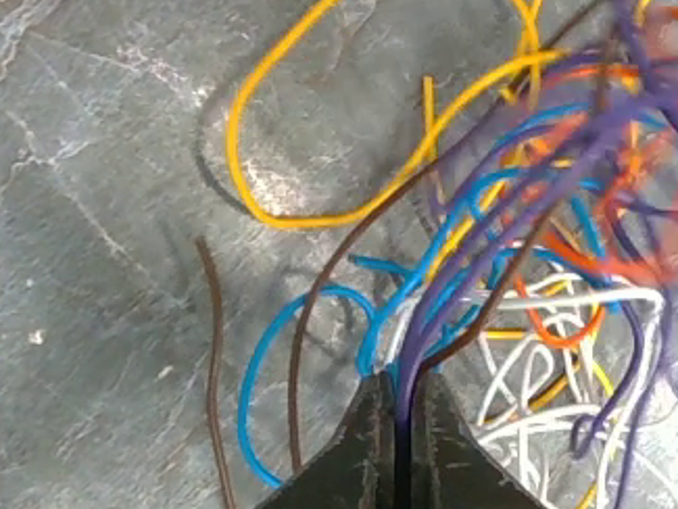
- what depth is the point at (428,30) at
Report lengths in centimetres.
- 18.2 centimetres.
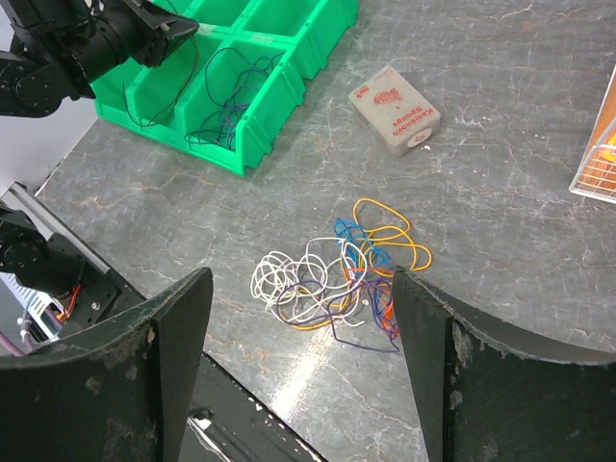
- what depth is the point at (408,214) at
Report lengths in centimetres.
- 43.0 centimetres.
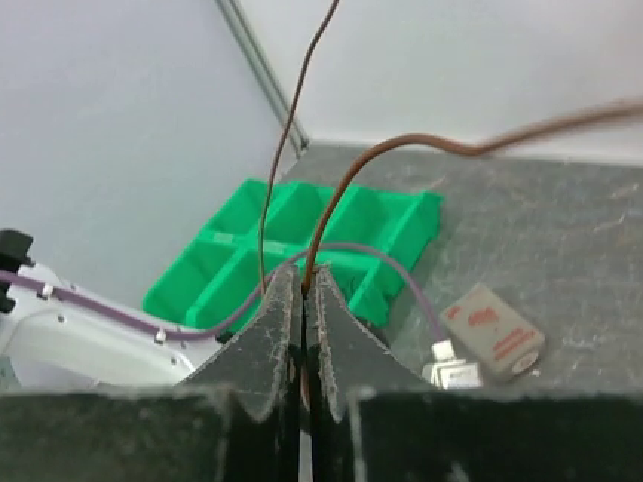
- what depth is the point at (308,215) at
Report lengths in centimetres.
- 95.7 centimetres.
